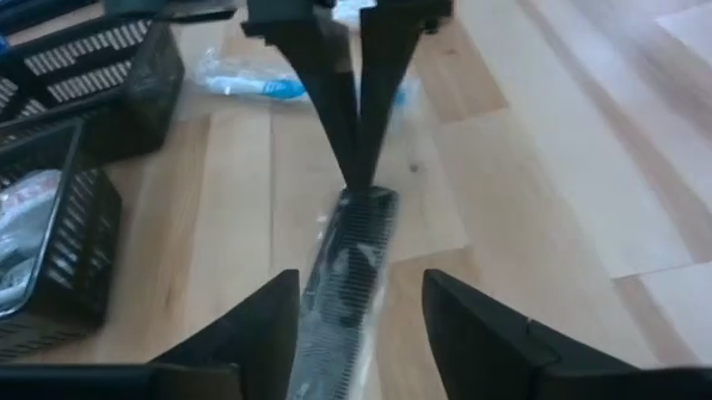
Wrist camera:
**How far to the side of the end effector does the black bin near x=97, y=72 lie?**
20.2 cm to the left

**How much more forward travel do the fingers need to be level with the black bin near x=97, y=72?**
23.6 cm

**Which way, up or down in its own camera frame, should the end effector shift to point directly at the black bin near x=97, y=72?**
up

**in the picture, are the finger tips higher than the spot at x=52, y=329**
yes

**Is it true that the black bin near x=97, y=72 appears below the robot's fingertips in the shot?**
no

